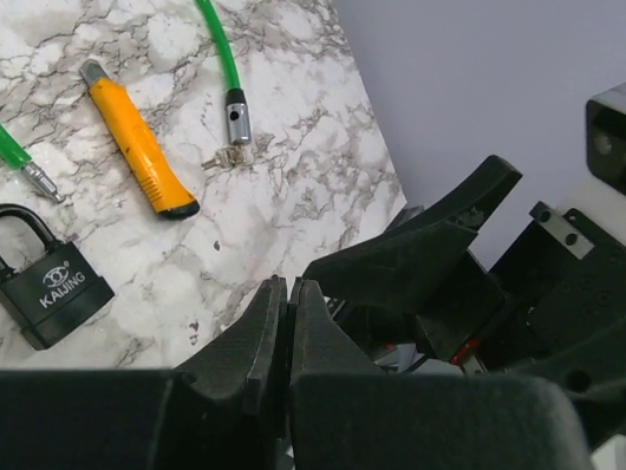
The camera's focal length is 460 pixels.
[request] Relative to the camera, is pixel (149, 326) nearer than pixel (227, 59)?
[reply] yes
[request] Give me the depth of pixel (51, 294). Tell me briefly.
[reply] 283 millimetres from the camera.
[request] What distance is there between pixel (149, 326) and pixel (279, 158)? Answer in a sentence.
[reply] I'd say 258 millimetres.
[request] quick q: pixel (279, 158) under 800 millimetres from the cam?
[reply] yes
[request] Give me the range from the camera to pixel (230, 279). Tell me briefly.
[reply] 447 millimetres or so.
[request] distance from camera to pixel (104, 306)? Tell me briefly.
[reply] 337 millimetres from the camera.
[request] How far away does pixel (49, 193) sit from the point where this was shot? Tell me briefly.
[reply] About 312 millimetres from the camera.
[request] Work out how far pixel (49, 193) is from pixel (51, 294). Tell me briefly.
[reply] Around 74 millimetres.
